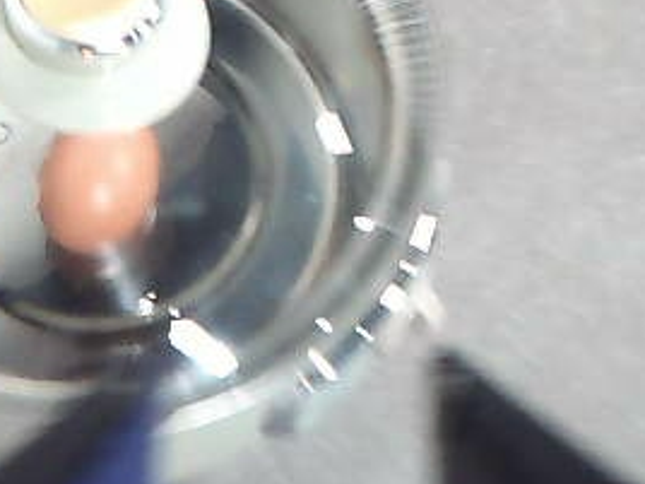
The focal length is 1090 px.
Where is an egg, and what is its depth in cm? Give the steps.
Position in the image: (99, 176)
Edges: (39, 191), (157, 191)
Size in the image = 157 − 39 = 118 px
True size ≈ 4.1 cm
Distance = focal length × true size / size in the image = 1090 × 4.1 / 118 = 37.9 cm
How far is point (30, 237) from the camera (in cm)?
46.2
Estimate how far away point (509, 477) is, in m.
0.10
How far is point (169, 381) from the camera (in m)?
0.34
